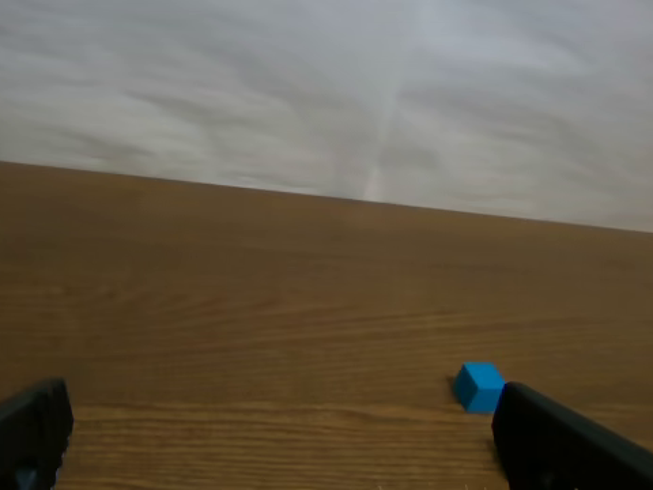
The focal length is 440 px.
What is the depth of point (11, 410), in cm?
8.0
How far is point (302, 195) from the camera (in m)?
0.649
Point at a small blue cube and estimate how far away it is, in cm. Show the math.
Pixel: (479, 385)
Edges: (479, 362), (479, 413)
Span in the image = 413 - 362 = 51 px
Real span ≈ 3.8 cm
Depth = focal length × real span / span in the image = 440 × 3.8 / 51 = 32.8 cm
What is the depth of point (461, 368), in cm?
38.5
